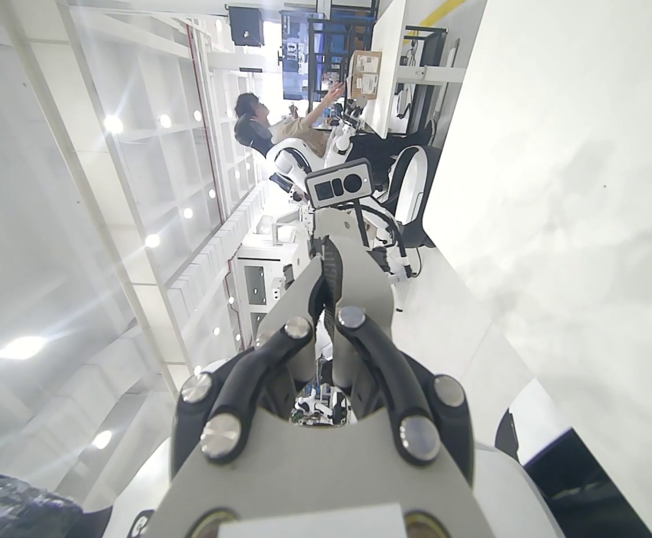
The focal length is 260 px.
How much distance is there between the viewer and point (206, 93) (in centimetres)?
443.8

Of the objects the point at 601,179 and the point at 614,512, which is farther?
the point at 614,512

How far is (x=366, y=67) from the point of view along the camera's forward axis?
132.8cm

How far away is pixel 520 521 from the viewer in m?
0.326

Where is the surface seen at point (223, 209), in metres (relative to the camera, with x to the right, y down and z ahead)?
(-2.134, -1.261, 5.442)

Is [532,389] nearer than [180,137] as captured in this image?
Yes

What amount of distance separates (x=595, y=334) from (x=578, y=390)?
2.23 inches

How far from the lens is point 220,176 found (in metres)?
5.157

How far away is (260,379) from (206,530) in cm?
2.8

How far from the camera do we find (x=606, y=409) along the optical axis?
20.2cm

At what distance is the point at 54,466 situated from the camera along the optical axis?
3.080 meters

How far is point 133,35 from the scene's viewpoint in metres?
3.332

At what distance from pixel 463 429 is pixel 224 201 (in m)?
5.946

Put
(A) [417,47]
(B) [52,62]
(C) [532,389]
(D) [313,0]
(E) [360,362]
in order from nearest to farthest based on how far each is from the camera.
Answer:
(E) [360,362] → (C) [532,389] → (A) [417,47] → (B) [52,62] → (D) [313,0]

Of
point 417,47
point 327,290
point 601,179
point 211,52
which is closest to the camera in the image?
point 327,290

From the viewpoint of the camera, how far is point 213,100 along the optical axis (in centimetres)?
457.0

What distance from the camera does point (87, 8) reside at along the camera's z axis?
9.241 feet

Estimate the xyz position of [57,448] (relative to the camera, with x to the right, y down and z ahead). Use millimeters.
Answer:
(-2947, 1966, 3114)

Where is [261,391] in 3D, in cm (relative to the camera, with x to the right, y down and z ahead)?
(-1.7, 3.2, 7.1)

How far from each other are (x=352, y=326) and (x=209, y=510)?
51mm

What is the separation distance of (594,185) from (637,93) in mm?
70

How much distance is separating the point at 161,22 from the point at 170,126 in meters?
1.399

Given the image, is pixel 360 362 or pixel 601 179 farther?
pixel 601 179
